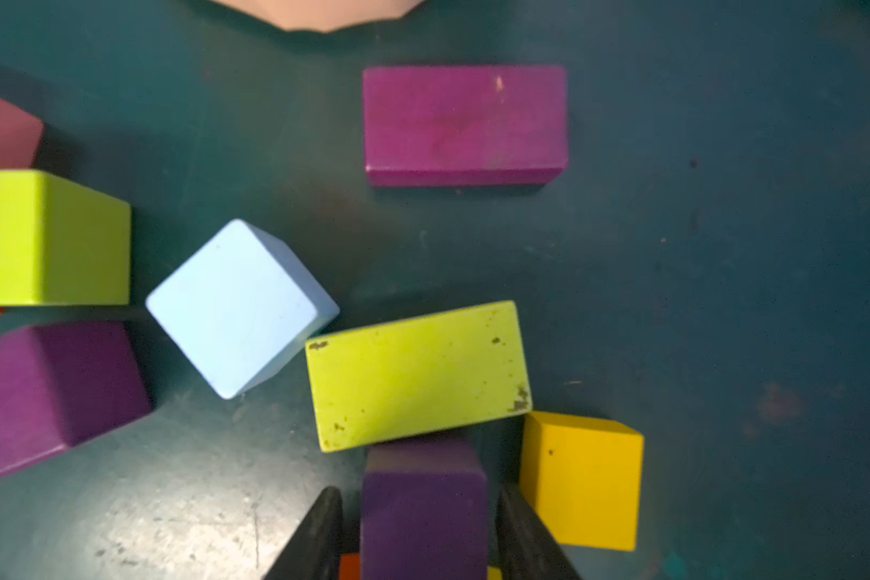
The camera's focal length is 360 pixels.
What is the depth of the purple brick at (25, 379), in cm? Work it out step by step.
Actual size ≈ 2.9 cm
Edge pixels: (7, 334), (55, 454)
Size in the image = √((55 - 7)² + (454 - 334)²) = 129 px
Depth = focal length · actual size / size in the image = 360 · 2.9 / 129 = 8.1 cm
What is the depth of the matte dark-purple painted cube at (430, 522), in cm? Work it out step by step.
Actual size ≈ 2.9 cm
Edge pixels: (362, 522), (487, 522)
Size in the image = 487 - 362 = 125 px
Depth = focal length · actual size / size in the image = 360 · 2.9 / 125 = 8.4 cm
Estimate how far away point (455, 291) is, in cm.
11.7
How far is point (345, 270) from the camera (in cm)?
11.6
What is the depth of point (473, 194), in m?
0.119
